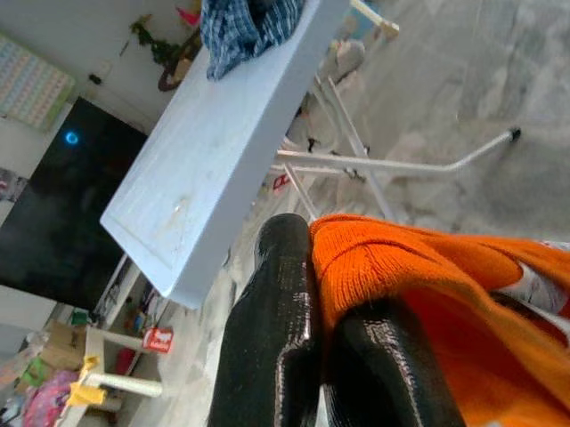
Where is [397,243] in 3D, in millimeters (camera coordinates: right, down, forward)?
(20, 6, 68)

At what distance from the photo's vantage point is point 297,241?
0.236ft

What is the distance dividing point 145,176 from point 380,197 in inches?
21.20

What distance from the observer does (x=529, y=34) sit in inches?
41.80

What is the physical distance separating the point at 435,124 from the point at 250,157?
3.054ft

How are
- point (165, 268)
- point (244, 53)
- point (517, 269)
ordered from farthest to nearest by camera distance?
point (244, 53), point (165, 268), point (517, 269)

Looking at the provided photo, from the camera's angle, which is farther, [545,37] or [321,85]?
[545,37]

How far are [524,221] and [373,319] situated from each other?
941 mm

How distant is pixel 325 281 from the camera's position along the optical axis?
0.063m

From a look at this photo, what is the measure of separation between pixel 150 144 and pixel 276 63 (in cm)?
61.2

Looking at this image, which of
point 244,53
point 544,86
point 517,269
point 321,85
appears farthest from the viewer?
point 544,86

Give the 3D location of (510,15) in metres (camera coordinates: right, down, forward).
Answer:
(0.704, -0.623, 1.148)

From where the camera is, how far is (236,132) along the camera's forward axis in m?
0.478

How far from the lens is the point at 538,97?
3.108 feet

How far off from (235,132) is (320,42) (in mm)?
162

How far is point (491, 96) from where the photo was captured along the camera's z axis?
3.471 feet

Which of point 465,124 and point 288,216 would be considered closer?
point 288,216

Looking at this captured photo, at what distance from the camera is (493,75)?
42.87 inches

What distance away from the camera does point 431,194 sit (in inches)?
41.93

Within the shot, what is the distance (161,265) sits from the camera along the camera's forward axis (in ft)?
1.527

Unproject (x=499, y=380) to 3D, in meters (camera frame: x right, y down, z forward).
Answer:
(0.054, 0.043, 0.092)

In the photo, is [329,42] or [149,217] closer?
[329,42]
